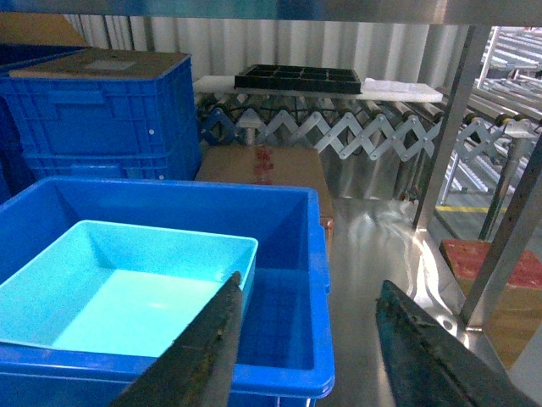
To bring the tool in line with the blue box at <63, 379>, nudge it left.
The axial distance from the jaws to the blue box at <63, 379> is 11.0 cm.
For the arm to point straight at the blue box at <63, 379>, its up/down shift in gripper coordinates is 21.9 cm down.
